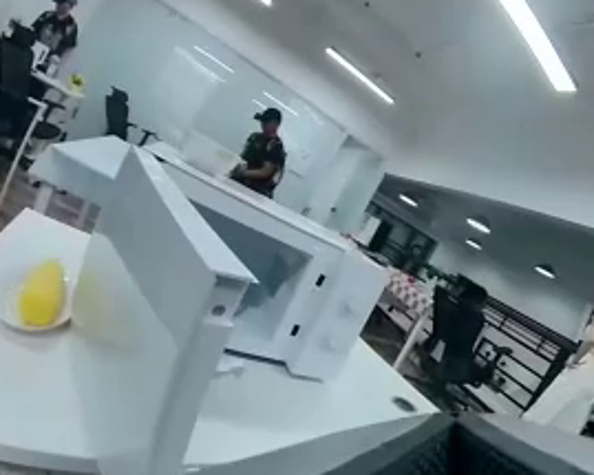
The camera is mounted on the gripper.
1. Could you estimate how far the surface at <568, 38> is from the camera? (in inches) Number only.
82.1
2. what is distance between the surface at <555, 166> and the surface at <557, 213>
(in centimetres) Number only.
56.6
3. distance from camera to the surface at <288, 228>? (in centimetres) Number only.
56.5
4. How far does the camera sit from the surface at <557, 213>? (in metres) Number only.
2.753
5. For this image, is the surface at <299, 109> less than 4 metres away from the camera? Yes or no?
No
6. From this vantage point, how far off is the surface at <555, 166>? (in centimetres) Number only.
285.4
